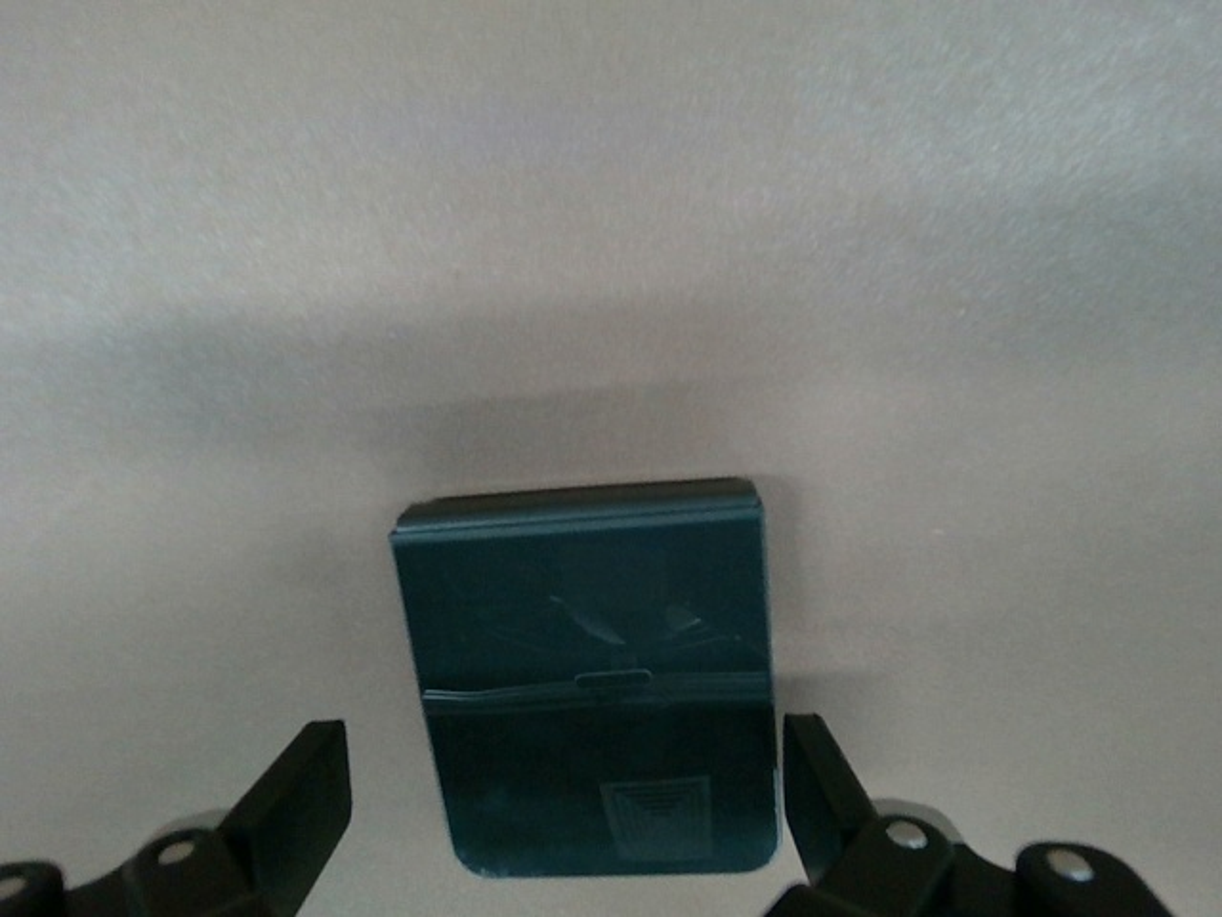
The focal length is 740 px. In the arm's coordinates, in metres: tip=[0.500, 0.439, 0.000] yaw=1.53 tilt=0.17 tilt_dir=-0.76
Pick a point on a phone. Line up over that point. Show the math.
Phone: at (592, 671)
Going straight down, the gripper lands at: (566, 730)
Offset right in the picture ≈ 0.009 m
Offset up in the picture ≈ 0.024 m
Picture right, in the arm's axes = (cos(yaw), sin(yaw)) = (cos(1.53), sin(1.53)) = (0.041, 0.999)
Picture up, in the arm's axes = (-sin(yaw), cos(yaw)) = (-0.999, 0.041)
Move = offset right × picture right + offset up × picture up = 0.009 × (0.041, 0.999) + 0.024 × (-0.999, 0.041) = (-0.024, 0.010) m
Target = tip + move = (0.500, 0.439) + (-0.024, 0.010) = (0.476, 0.449) m
Length of the move = √((-0.024)² + 0.010²) = 0.026 m
Lined up already (within 0.02 m)? 0.026 ≥ 0.02, so no
